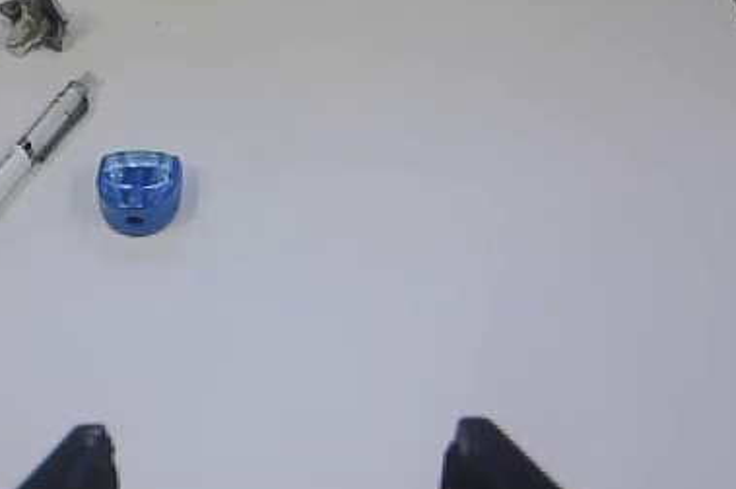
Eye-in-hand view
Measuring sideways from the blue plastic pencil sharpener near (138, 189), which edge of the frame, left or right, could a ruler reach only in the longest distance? right
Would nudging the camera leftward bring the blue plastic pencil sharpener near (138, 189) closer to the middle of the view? yes
